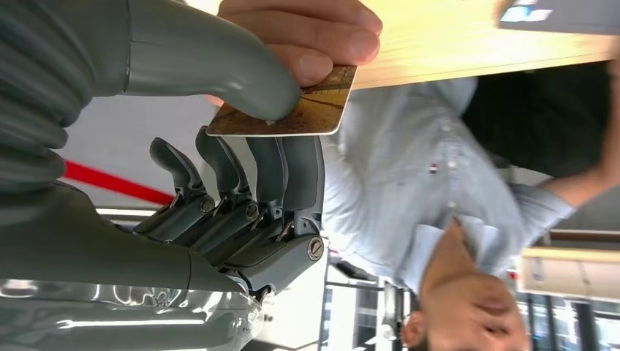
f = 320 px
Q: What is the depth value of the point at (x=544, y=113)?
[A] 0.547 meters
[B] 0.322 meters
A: [A]
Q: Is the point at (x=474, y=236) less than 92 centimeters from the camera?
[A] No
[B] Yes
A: [B]
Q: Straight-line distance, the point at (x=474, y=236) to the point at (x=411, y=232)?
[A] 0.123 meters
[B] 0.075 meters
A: [A]
